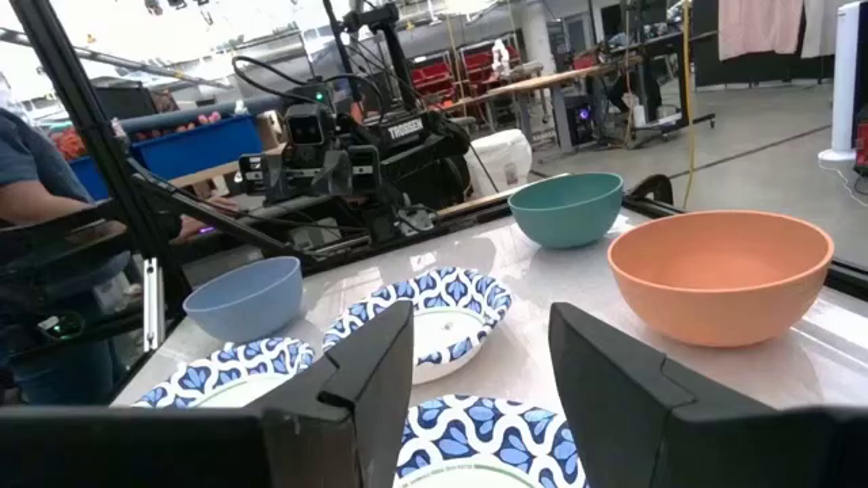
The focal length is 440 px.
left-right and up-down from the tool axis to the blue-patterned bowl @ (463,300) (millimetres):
right by 21 / down by 167
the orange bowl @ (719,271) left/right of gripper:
right
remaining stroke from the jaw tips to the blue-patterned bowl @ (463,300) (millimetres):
331
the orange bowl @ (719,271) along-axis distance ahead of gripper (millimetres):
265
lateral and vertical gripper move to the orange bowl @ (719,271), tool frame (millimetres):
right by 247 / down by 104
